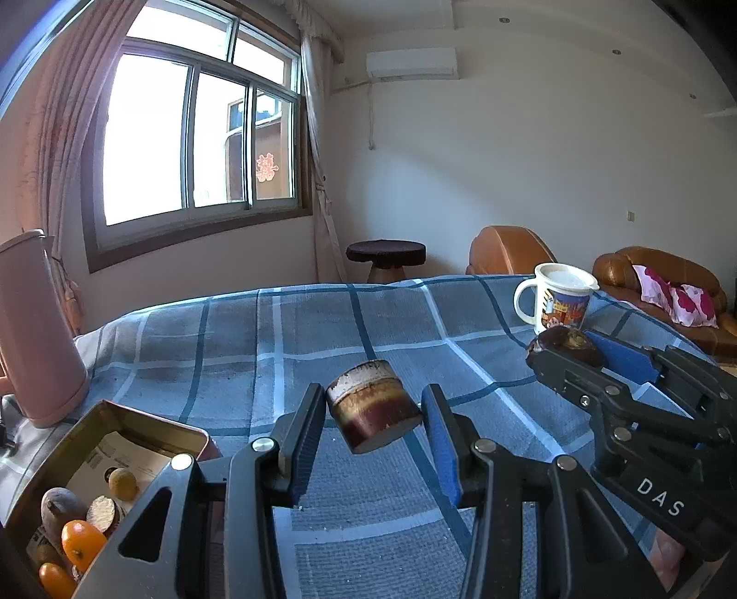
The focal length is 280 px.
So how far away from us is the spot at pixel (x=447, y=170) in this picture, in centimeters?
The spot at pixel (x=447, y=170) sits about 214.3 cm away.

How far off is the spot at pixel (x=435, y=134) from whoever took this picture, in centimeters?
It's roughly 203.4 cm from the lens.

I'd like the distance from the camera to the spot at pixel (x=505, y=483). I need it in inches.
About 2.3 in from the camera.

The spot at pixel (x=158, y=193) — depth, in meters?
It's about 0.976 m away.

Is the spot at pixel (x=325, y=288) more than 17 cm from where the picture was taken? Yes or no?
yes

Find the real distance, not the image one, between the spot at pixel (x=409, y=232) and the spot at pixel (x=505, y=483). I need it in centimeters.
Somewhere around 256.2 cm.

